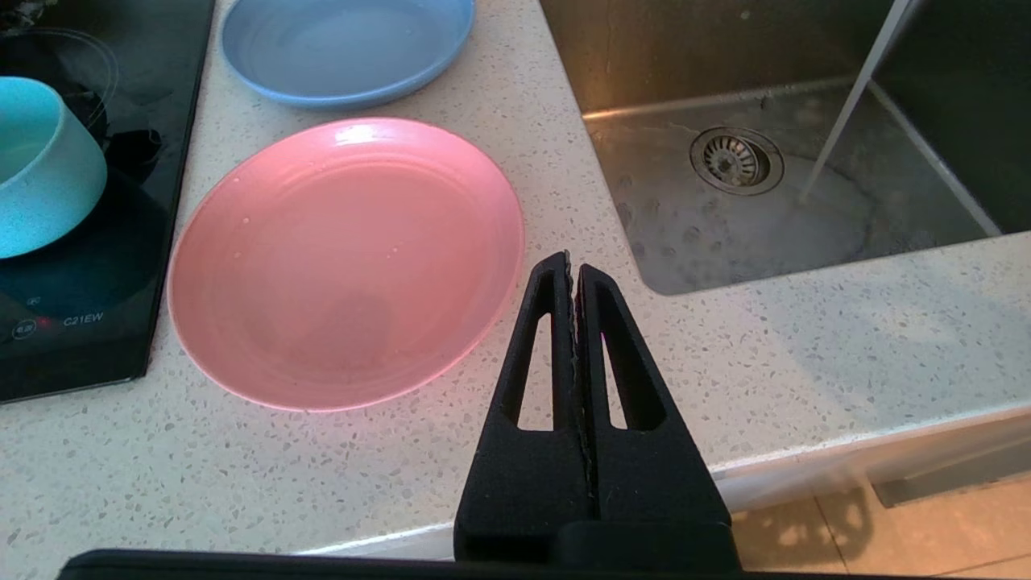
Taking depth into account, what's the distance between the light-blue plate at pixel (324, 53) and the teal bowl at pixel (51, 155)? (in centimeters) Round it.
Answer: 21 cm
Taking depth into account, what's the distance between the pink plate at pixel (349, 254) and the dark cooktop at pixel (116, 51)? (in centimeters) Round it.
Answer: 31 cm
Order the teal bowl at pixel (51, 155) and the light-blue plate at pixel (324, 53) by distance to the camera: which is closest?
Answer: the teal bowl
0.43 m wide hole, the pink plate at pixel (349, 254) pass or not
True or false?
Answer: true
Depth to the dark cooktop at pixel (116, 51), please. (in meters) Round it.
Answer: 0.43 m
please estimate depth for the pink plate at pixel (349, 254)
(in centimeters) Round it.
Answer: 32 cm
